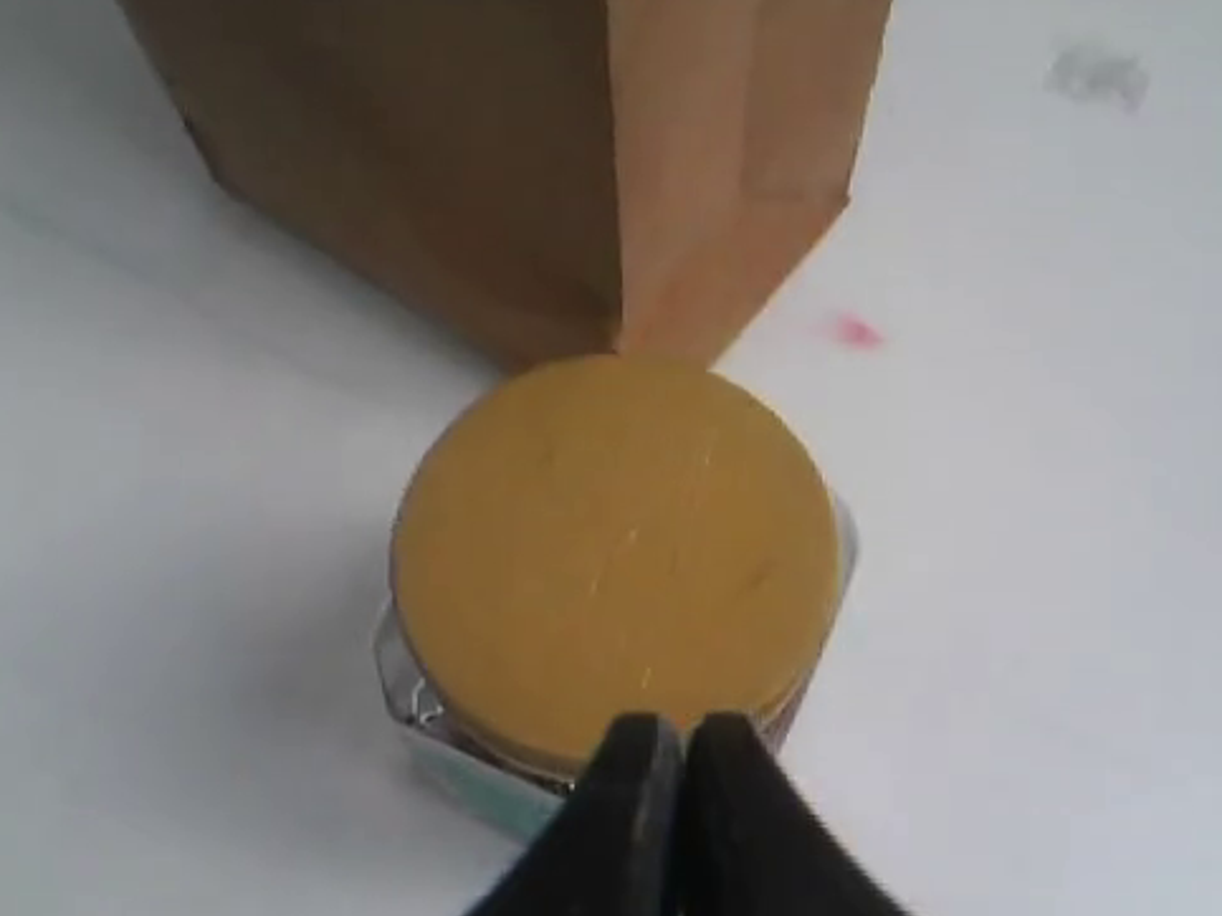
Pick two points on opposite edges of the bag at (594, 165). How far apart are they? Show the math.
True span ≈ 23.5 cm
Edge pixels: (208, 165), (851, 165)
Span in the image = 851 − 208 = 643 px
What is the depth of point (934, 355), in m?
0.461
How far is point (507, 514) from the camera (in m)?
0.259
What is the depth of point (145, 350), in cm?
45.8
